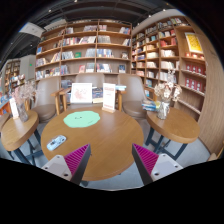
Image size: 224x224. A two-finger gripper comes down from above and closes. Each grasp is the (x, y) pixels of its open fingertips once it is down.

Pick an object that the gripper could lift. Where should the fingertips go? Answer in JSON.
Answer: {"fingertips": [[49, 140], [60, 148]]}

